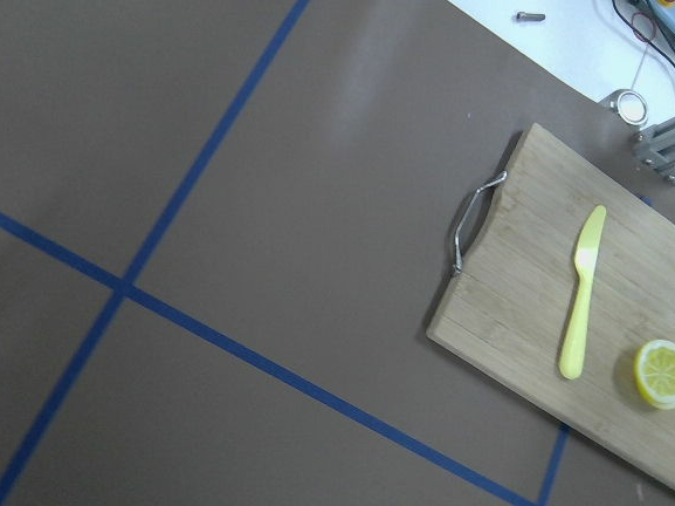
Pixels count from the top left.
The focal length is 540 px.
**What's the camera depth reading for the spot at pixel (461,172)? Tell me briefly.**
About 52.3 cm.

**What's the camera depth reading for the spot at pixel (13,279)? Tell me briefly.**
About 39.9 cm.

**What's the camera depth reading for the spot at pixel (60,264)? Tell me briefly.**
About 41.0 cm.

